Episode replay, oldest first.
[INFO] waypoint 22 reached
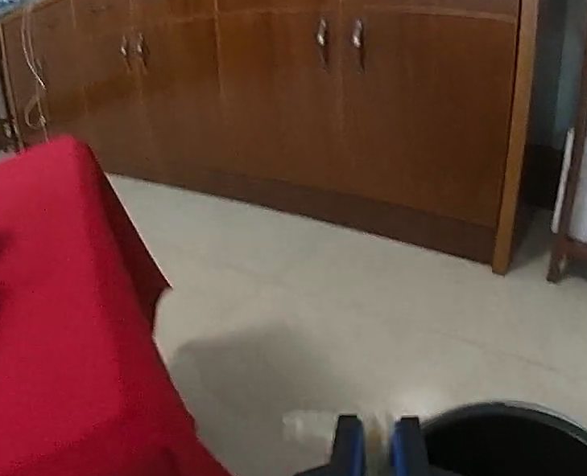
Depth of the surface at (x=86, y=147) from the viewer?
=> about 58.3 centimetres
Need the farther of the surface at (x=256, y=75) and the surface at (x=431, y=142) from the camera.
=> the surface at (x=256, y=75)
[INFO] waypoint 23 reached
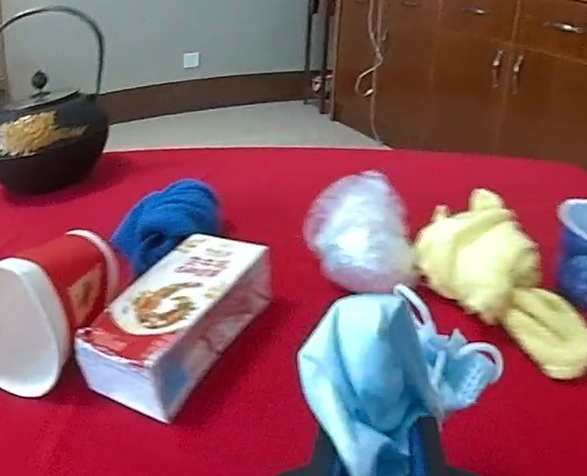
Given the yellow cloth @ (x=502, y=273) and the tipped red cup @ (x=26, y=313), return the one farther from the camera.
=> the yellow cloth
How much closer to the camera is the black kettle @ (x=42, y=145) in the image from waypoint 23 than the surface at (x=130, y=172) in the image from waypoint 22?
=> 132.2 centimetres
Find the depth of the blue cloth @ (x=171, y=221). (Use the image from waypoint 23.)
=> about 31.4 centimetres
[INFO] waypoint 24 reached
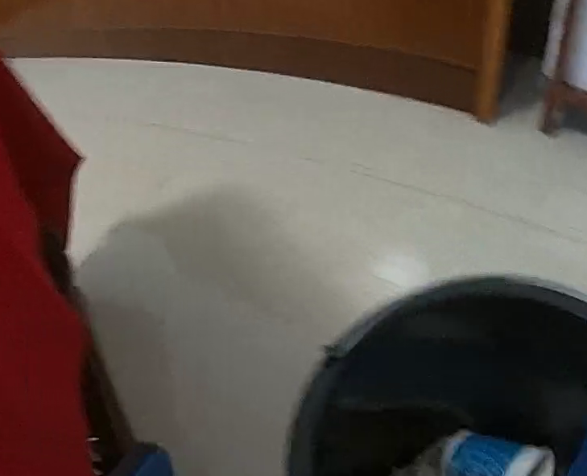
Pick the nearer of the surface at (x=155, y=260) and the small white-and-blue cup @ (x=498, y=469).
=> the small white-and-blue cup @ (x=498, y=469)
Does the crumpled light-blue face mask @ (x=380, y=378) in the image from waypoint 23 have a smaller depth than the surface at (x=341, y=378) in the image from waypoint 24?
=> yes
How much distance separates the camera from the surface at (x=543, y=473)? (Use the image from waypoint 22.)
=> about 40.5 centimetres
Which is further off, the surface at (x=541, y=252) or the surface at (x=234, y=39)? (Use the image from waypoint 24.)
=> the surface at (x=234, y=39)
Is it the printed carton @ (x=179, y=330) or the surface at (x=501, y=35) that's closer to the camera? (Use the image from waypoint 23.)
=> the printed carton @ (x=179, y=330)
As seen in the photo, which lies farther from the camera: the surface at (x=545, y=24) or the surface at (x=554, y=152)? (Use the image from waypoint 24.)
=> the surface at (x=545, y=24)
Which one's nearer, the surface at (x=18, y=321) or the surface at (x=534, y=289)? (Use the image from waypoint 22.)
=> the surface at (x=18, y=321)
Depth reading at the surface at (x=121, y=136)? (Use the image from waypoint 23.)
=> about 237.9 centimetres
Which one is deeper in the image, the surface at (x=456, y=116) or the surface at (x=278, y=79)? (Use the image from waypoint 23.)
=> the surface at (x=278, y=79)
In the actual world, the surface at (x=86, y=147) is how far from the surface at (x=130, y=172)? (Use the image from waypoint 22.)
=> about 123.7 centimetres
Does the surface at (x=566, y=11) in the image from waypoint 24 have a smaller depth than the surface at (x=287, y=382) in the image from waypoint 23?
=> no
